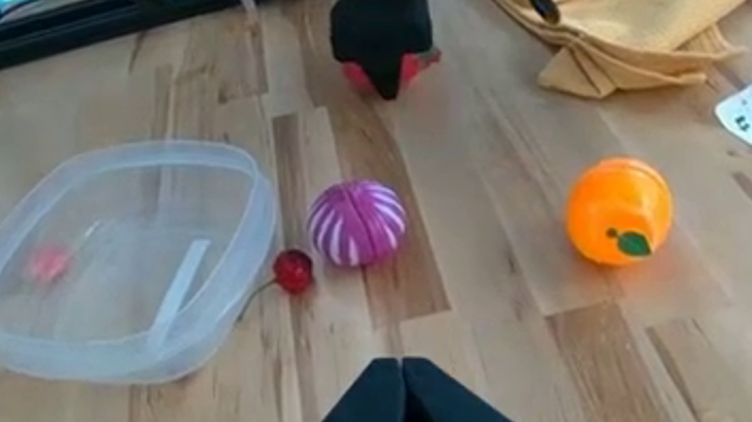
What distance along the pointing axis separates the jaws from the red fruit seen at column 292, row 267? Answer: about 28.4 cm
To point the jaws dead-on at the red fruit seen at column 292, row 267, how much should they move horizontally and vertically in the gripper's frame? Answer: left 3.9 cm, down 8.6 cm
